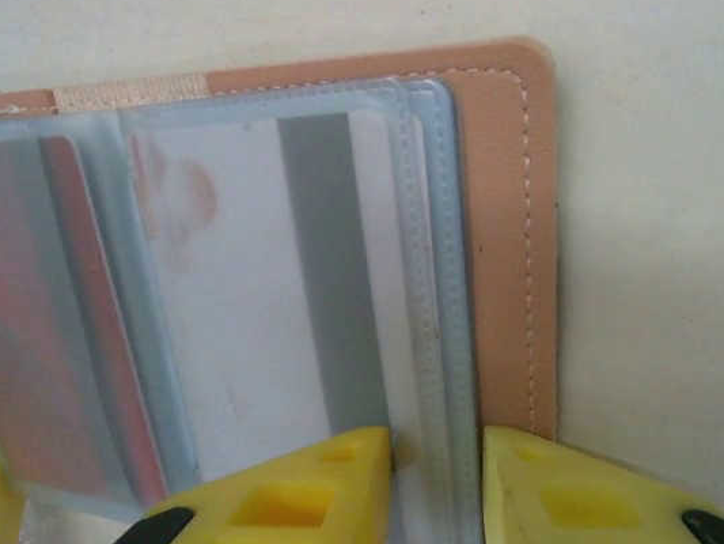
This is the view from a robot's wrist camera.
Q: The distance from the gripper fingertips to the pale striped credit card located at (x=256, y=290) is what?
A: About 4.3 cm.
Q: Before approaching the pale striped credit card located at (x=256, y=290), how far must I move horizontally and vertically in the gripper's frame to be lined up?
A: Left 3.2 cm and up 2.6 cm.
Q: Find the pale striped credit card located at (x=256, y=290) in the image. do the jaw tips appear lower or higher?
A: Lower.
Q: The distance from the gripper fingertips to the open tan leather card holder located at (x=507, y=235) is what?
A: About 4.2 cm.
